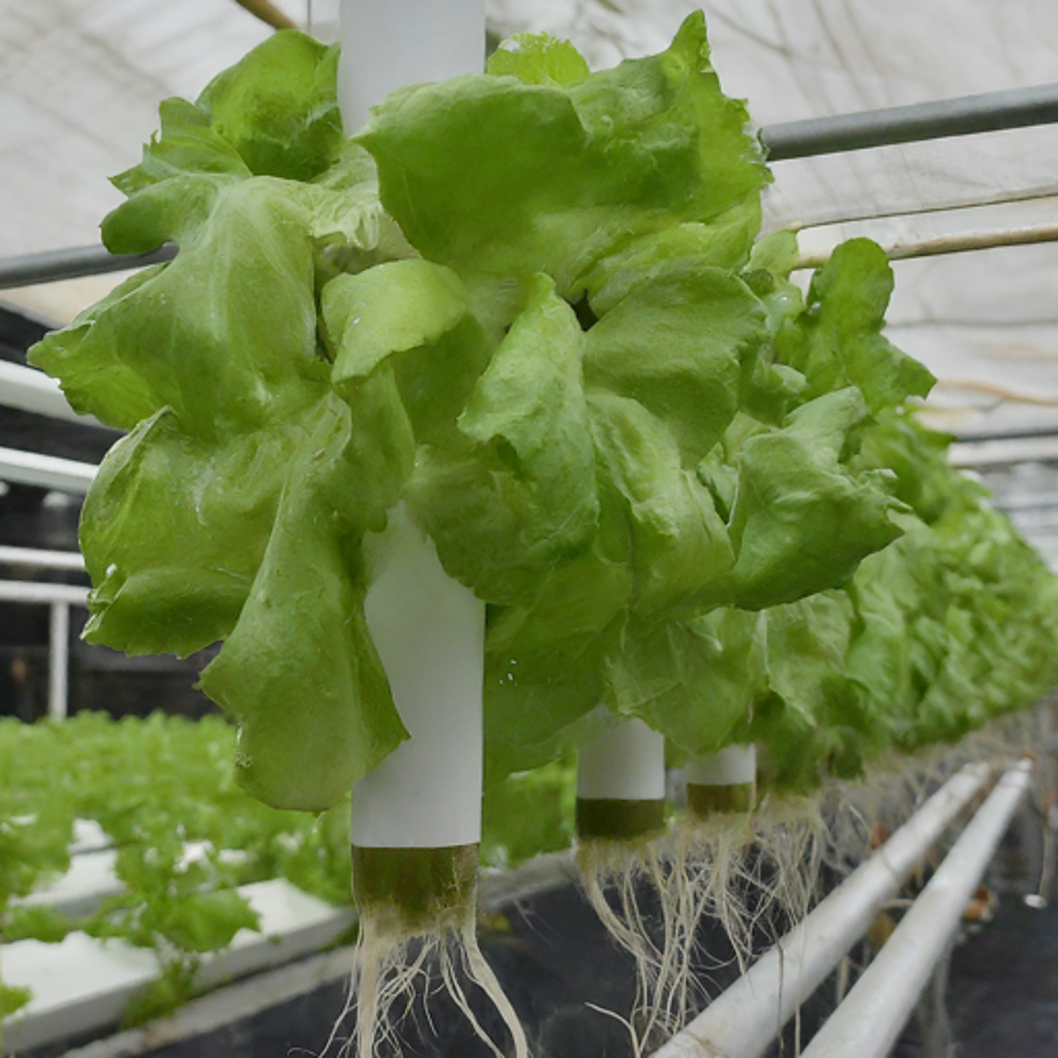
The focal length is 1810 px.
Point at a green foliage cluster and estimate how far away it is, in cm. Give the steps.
Location: (465, 397)
Endpoints: (81, 410), (912, 360)
Size in pixels = sqrt((912 - 81)**2 + (410 - 360)**2) = 833 px
True size ~ 49.4 cm
Depth = focal length * true size / size in pixels = 1810 * 49.4 / 833 = 107.3 cm
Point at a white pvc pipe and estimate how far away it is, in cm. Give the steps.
Location: (426, 699)
Endpoints: (401, 505), (430, 848)
Size in pixels = sqrt((430 - 401)**2 + (848 - 505)**2) = 344 px
True size ~ 20.0 cm
Depth = focal length * true size / size in pixels = 1810 * 20.0 / 344 = 105.2 cm
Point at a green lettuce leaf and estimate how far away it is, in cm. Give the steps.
Location: (561, 160)
Endpoints: (383, 184), (747, 135)
Size in pixels = sqrt((747 - 383)**2 + (184 - 135)**2) = 367 px
True size ~ 21.4 cm
Depth = focal length * true size / size in pixels = 1810 * 21.4 / 367 = 105.5 cm
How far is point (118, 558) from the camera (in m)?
1.090
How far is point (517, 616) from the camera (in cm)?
113.2
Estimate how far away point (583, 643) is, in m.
1.193
